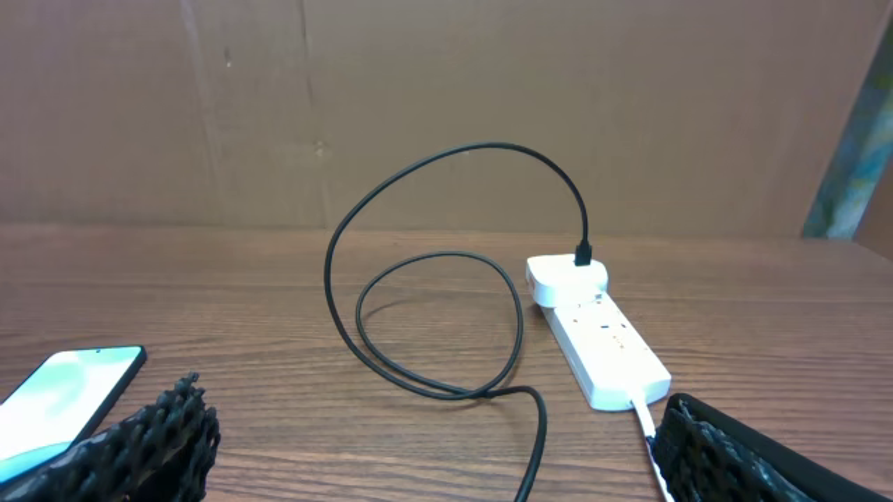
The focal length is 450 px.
the phone forward distance from tips along the tool axis	6.7 inches
left/right shift for the phone	11.0 inches to the left
